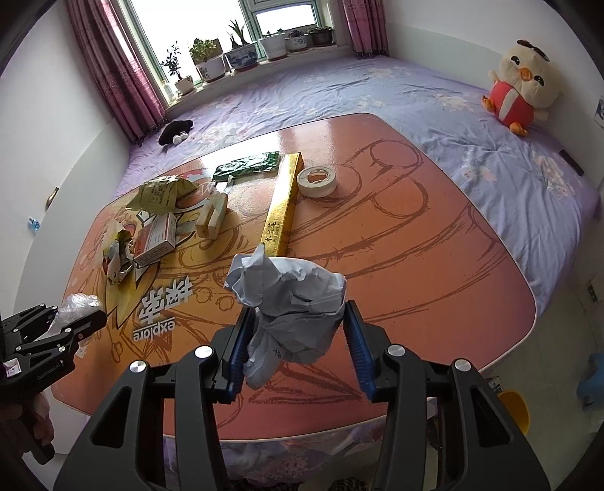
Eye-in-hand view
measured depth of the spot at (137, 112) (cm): 107
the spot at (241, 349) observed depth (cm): 8
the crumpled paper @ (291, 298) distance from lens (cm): 9
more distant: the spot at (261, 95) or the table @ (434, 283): spot at (261, 95)
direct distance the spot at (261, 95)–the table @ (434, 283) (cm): 147
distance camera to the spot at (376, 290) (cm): 15
